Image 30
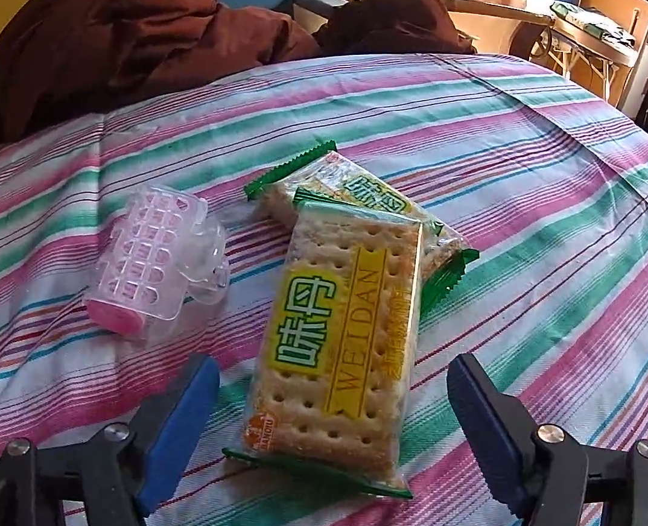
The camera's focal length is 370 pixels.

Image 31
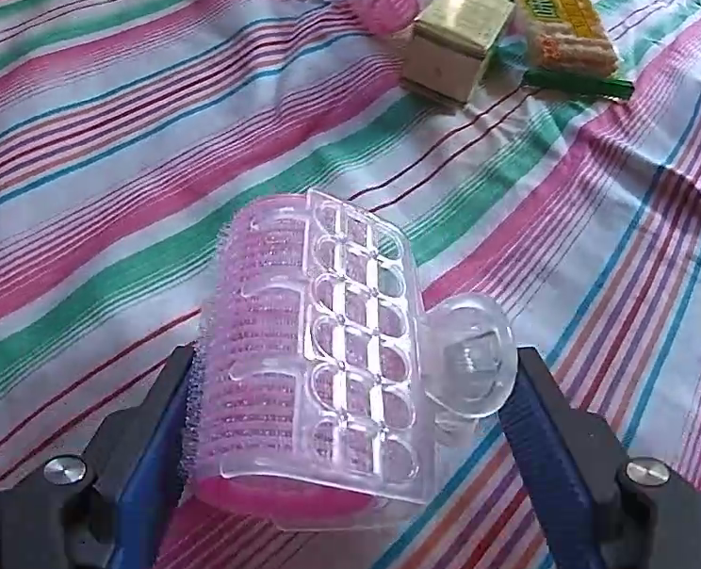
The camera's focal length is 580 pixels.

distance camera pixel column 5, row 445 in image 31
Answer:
0.116 m
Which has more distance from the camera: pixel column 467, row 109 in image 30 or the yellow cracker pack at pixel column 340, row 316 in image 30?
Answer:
pixel column 467, row 109 in image 30
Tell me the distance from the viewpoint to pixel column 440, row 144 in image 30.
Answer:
0.240 m
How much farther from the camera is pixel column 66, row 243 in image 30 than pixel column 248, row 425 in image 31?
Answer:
0.083 m
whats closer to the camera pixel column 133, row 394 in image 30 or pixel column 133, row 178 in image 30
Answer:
pixel column 133, row 394 in image 30
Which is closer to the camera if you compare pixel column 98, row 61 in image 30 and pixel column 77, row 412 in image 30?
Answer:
pixel column 77, row 412 in image 30
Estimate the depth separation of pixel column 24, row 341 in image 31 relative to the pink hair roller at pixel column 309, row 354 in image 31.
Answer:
0.039 m
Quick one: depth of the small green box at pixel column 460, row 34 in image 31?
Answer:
0.201 m
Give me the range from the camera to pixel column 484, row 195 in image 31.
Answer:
0.196 m
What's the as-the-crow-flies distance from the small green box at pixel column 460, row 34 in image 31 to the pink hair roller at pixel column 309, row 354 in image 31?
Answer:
0.158 m
